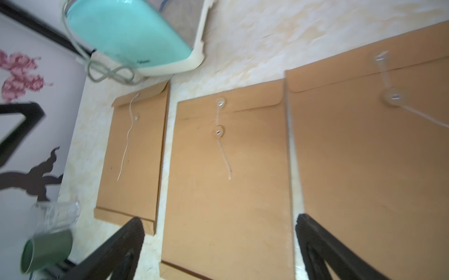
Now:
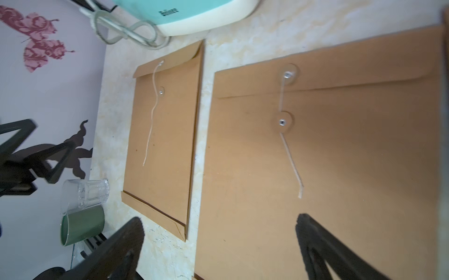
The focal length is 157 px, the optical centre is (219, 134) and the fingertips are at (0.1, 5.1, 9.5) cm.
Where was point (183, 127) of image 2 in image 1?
[154, 143]
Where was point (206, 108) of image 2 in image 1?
[171, 127]
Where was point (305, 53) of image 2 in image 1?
[230, 91]
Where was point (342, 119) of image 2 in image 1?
[248, 127]
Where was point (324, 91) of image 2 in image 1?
[239, 112]
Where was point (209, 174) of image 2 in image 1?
[173, 175]
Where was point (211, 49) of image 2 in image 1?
[175, 86]
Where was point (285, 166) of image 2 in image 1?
[221, 160]
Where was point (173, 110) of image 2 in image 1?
[145, 130]
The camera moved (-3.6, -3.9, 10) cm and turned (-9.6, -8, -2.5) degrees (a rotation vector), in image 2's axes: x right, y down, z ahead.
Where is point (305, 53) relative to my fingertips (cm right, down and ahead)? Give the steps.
Same point in image 1: (230, 91)
Lens distortion: small
With the camera's turn undone = (230, 91) rotated by (9.6, 8, 2.5) degrees = (257, 61)
Disparity in x = 257 - 305 = -48 px
Pixels from centre = 257 - 219 = 38 px
Depth = (focal length · move right - pixels from centre · move ahead) / disparity = (157 · (-3.6) - 38 · 10) / (-48) = (-565.2 - 380) / (-48) = -945.2 / (-48) = 19.7 cm
Right of the camera ≈ 10.9 cm
Down from the camera ≈ -9.5 cm
Offset = (right, down, depth) - fingertips = (10.9, -9.5, 19.7) - (0.1, 5.1, 9.5) = (10.8, -14.6, 10.2) cm
Would closing now pinch that exact spot? no
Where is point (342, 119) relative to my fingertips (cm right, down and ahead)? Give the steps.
Same point in image 1: (248, 127)
Lens distortion: small
With the camera's turn undone = (248, 127) rotated by (9.6, 8, 2.5) degrees = (273, 101)
Disparity in x = 273 - 342 = -69 px
Pixels from centre = 273 - 219 = 54 px
Depth = (focal length · move right - pixels from centre · move ahead) / disparity = (157 · (-3.6) - 54 · 10) / (-69) = (-565.2 - 540) / (-69) = -1105.2 / (-69) = 16.0 cm
Right of the camera = (x - centre x) · depth / focal length = (342 - 219) · 16.0 / 157 = 12.5 cm
Down from the camera = (y - centre y) · depth / focal length = (119 - 134) · 16.0 / 157 = -1.5 cm
Offset = (right, down, depth) - fingertips = (12.5, -1.5, 16.0) - (0.1, 5.1, 9.5) = (12.4, -6.6, 6.5) cm
Would closing now pinch that exact spot? no
